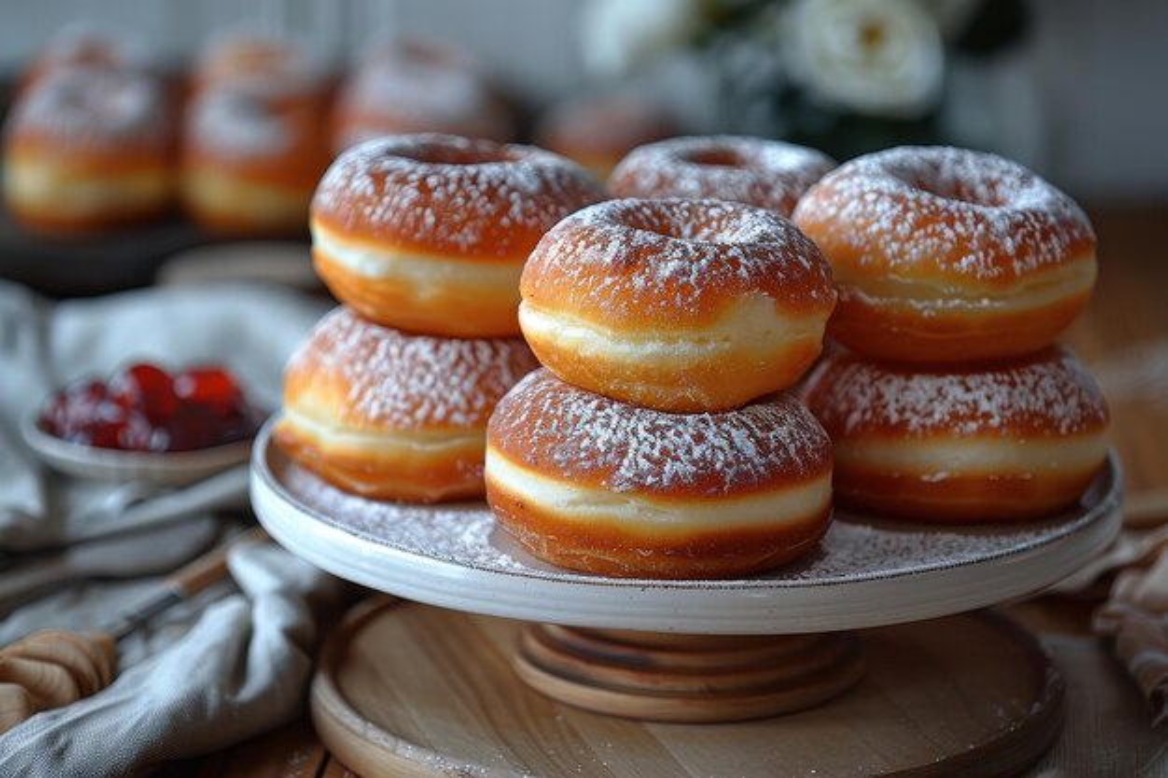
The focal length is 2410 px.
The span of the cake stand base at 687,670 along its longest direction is 10 centimetres.
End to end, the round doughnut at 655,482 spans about 9 centimetres.
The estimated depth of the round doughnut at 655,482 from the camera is 63 centimetres.
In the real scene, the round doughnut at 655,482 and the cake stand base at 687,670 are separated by 8 centimetres, point to point.
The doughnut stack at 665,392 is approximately 8 centimetres in width.
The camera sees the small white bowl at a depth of 87 centimetres.
